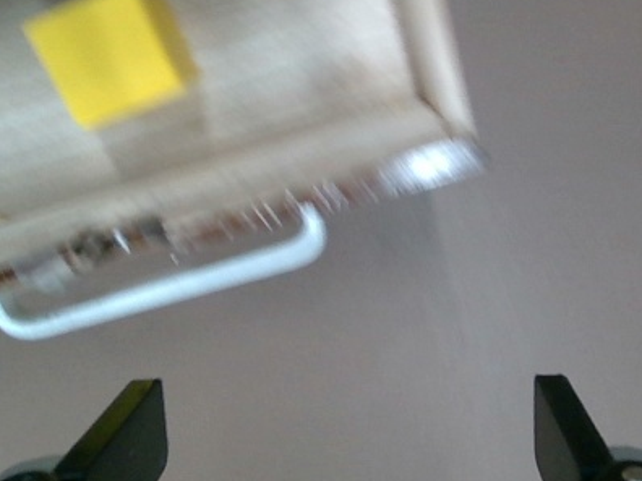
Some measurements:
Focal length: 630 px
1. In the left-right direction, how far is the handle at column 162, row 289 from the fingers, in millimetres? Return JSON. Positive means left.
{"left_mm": 99}
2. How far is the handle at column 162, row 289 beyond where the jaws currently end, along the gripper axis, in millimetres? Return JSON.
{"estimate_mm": 140}
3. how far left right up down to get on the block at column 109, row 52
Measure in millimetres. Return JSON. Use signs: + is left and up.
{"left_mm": 109, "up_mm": 93}
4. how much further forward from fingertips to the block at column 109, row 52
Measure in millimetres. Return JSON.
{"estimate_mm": 116}
